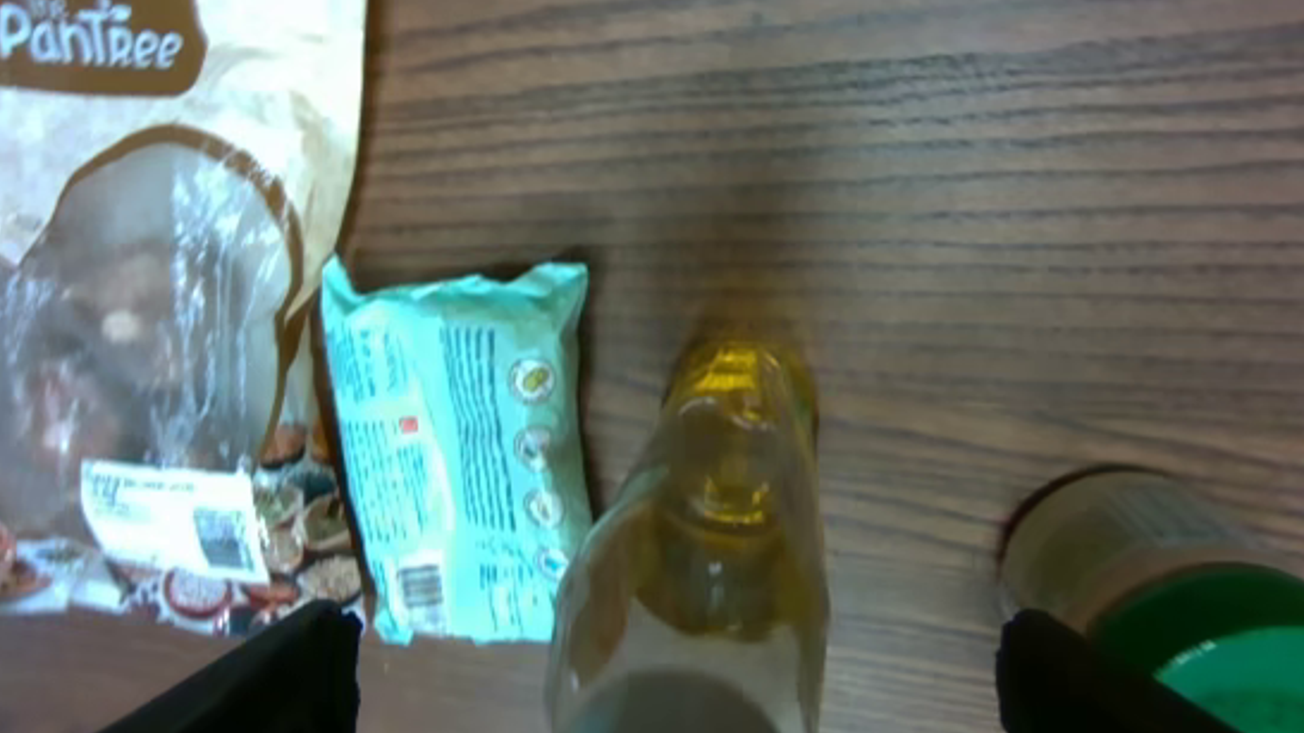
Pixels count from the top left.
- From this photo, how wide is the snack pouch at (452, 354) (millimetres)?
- 70 mm.
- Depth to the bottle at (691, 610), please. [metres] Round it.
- 0.11 m.
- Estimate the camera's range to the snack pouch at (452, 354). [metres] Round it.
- 0.21 m.
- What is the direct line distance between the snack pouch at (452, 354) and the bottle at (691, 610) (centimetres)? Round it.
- 13 cm.
